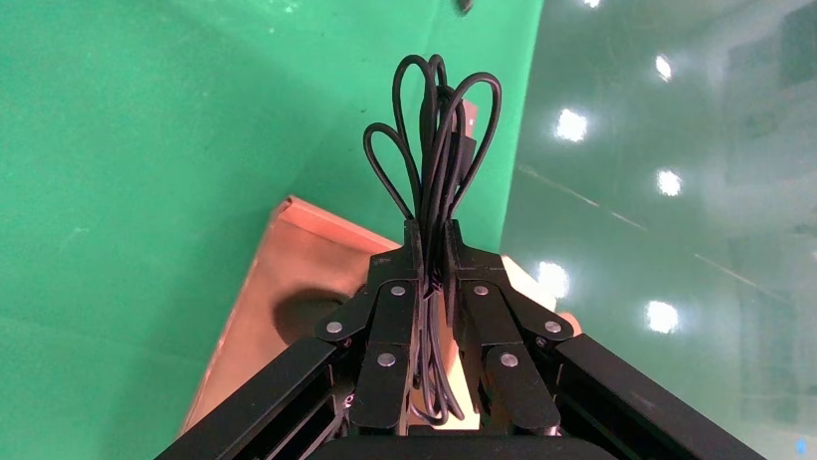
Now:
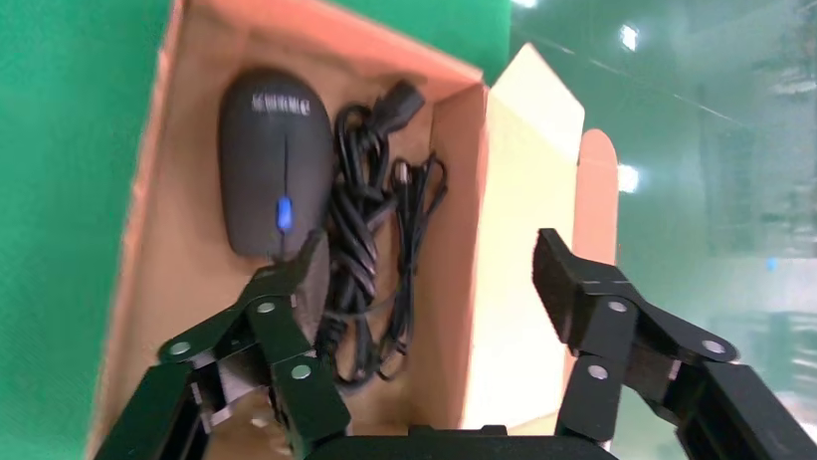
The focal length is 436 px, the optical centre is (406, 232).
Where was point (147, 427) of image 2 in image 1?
on the gripper
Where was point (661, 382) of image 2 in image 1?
on the gripper
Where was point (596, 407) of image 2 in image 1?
on the gripper
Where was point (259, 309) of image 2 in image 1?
on the gripper
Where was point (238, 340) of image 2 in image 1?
on the gripper
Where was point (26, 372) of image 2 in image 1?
[84, 414]
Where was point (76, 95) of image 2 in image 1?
[167, 232]
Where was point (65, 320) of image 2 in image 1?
[117, 381]
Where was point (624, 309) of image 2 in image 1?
on the gripper
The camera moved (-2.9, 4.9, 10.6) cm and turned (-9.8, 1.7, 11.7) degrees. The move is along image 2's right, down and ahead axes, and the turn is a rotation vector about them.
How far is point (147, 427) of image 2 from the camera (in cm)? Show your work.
Match in image 1: it moves with the camera, so can't triangulate
Depth ≈ 7.6 cm
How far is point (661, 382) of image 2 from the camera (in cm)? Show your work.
Match in image 1: it moves with the camera, so can't triangulate
Depth ≈ 10.4 cm
